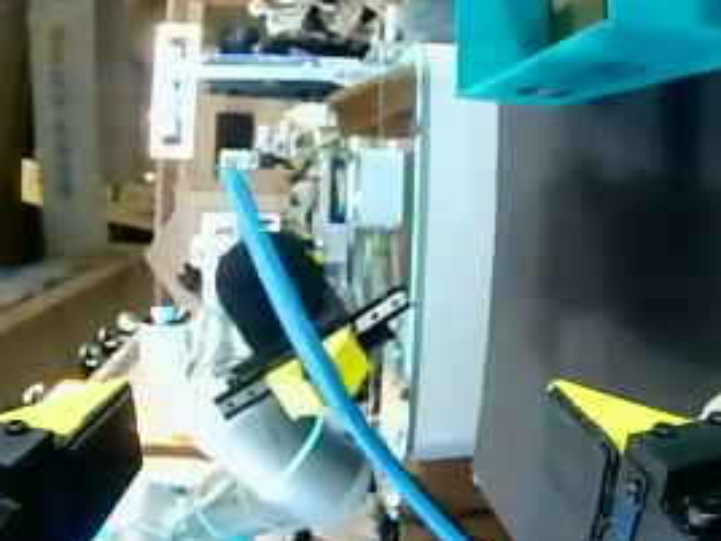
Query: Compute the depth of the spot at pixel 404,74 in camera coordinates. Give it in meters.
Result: 1.421 m
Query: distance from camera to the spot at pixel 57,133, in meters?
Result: 6.100 m
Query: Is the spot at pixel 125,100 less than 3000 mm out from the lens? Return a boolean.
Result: false
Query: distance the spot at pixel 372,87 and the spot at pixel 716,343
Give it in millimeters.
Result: 1221 mm
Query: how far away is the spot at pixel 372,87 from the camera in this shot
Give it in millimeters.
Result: 1458 mm
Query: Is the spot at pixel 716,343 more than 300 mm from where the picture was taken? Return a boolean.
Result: true
